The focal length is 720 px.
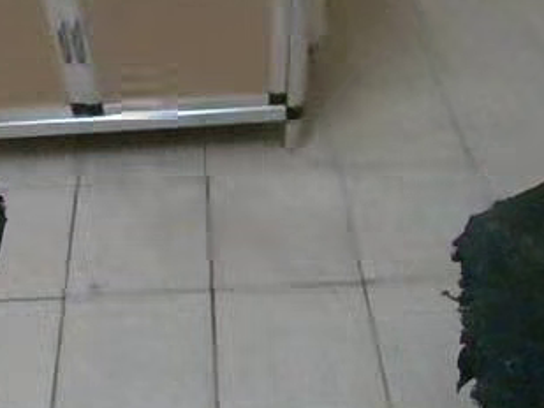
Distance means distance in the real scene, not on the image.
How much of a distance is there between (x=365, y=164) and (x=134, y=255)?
0.351 metres

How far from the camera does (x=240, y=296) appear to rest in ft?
2.992

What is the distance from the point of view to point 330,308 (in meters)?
0.904

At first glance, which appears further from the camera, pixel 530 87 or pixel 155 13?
pixel 530 87

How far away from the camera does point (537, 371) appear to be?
0.085 metres

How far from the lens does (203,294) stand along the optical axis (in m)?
0.913

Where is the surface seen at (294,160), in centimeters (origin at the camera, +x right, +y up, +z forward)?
(3.0, 6.3, 104.1)

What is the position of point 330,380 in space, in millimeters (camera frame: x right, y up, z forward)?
(63, -201, 850)

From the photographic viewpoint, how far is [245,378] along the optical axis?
2.789 ft

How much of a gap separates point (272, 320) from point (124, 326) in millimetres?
183

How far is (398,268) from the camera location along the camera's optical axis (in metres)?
0.937

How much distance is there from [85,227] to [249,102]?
0.287m

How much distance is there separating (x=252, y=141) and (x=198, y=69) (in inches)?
6.63

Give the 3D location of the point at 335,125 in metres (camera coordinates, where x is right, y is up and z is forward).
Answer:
(0.092, 0.118, 1.080)

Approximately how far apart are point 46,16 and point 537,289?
2.819 feet

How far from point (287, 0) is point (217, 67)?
0.441 feet

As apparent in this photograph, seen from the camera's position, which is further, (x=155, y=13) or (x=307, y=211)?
(x=307, y=211)

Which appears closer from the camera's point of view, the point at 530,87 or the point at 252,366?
the point at 252,366

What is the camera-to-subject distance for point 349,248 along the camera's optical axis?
3.130 feet

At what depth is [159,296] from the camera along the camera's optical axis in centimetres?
91.0

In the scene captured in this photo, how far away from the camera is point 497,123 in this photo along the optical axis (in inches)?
42.45
